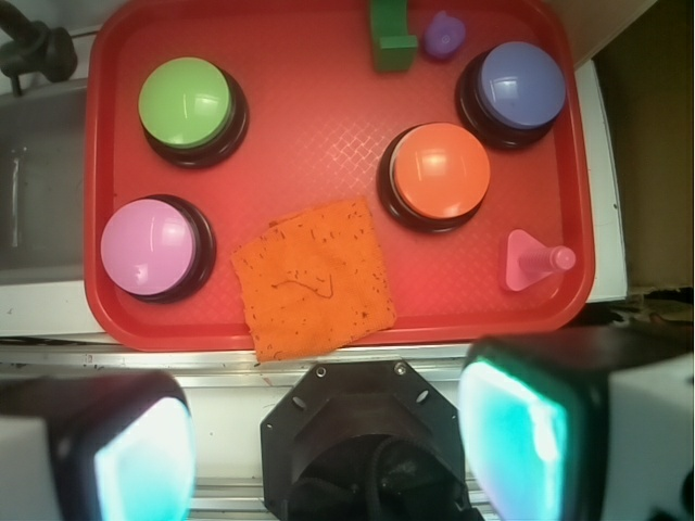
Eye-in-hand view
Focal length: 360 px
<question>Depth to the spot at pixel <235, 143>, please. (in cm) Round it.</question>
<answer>28</answer>
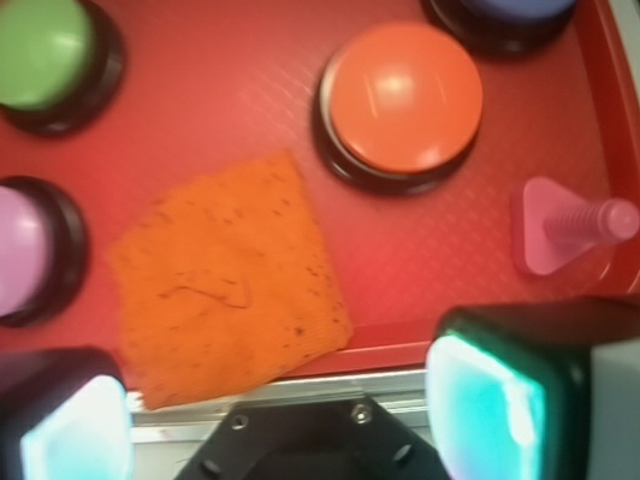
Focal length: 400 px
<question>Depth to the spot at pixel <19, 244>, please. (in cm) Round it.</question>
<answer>17</answer>
